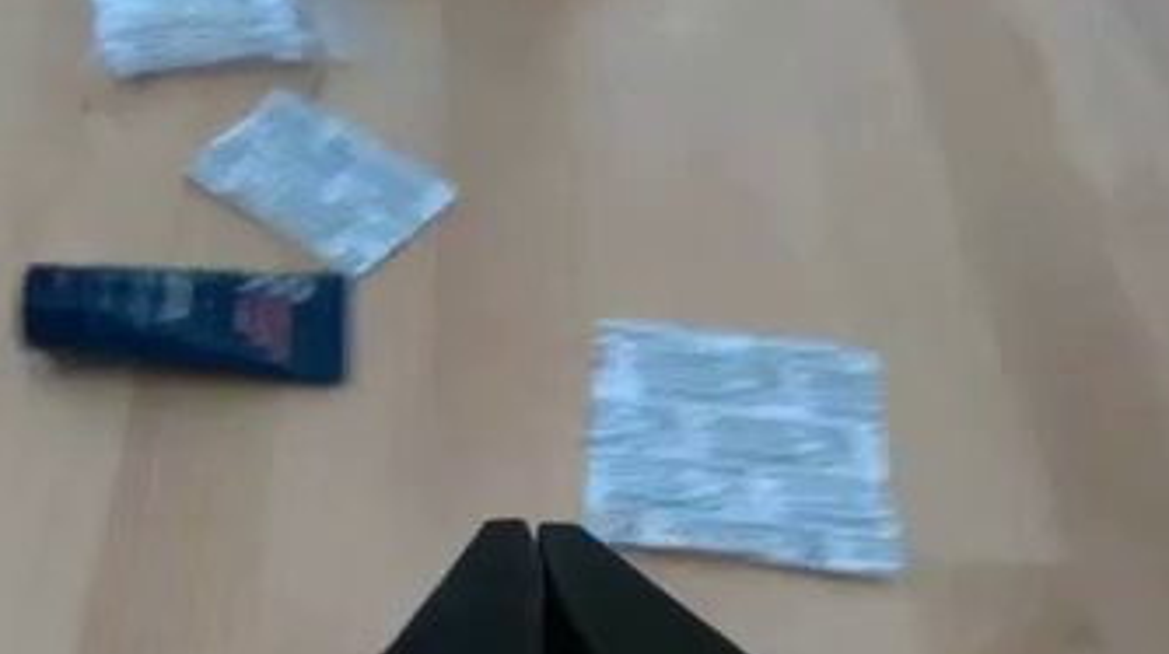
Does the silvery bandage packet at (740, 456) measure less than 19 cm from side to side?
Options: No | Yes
Yes
